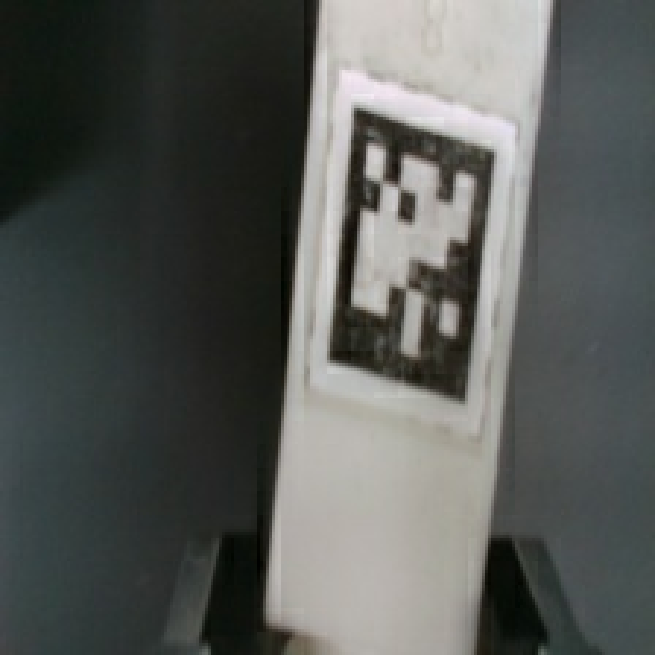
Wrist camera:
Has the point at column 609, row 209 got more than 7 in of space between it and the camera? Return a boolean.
False
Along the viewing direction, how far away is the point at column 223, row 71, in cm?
11.9 cm.
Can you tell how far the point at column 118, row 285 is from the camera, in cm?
12.1 cm.
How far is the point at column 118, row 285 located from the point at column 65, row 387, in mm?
21 mm.
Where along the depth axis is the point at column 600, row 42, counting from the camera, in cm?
12.7 cm.
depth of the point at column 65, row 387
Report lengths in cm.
12.1 cm.
